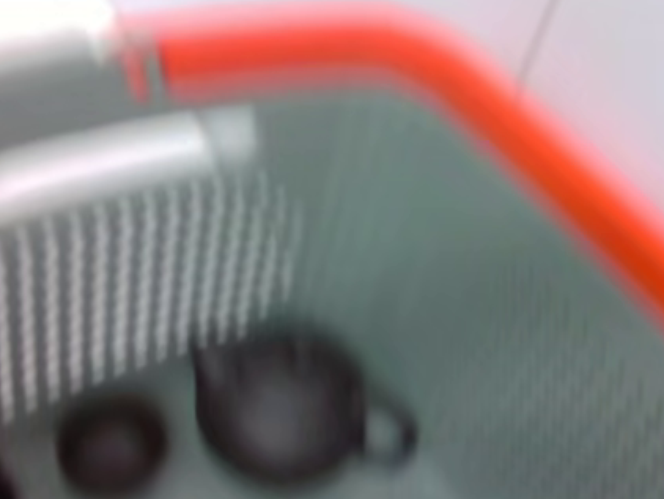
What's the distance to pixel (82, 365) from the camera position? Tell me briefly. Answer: Pixel (82, 365) sits 16.5 in from the camera.
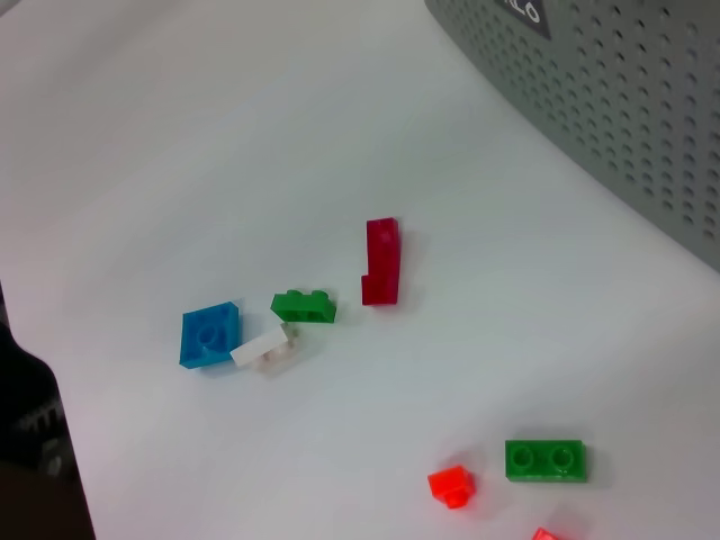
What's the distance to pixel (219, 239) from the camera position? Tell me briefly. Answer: Pixel (219, 239) sits 16.7 in from the camera.
